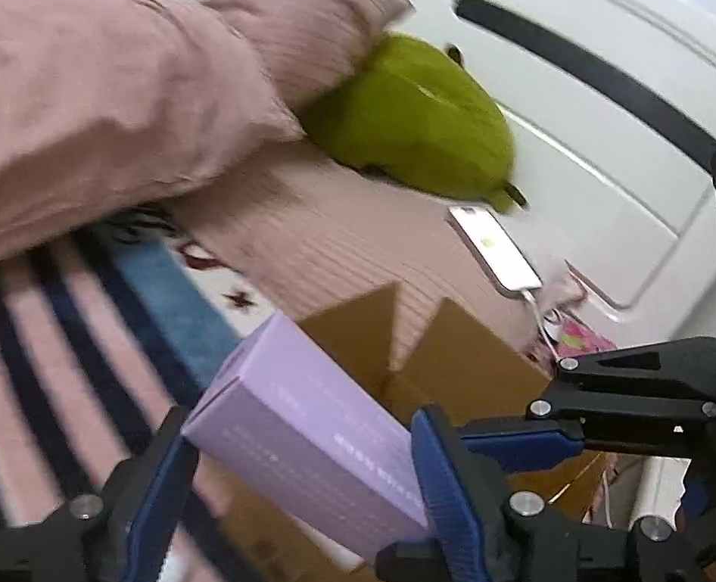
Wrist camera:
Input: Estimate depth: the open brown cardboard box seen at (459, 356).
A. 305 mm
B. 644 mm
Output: A. 305 mm
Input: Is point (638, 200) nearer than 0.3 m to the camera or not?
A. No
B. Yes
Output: A. No
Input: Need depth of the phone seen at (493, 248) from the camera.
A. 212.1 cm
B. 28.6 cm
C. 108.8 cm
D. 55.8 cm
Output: D. 55.8 cm
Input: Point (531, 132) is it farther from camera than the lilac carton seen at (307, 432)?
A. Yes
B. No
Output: A. Yes
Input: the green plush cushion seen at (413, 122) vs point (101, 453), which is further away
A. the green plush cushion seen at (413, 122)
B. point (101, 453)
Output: A. the green plush cushion seen at (413, 122)
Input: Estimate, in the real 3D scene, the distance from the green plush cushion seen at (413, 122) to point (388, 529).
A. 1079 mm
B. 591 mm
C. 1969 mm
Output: B. 591 mm
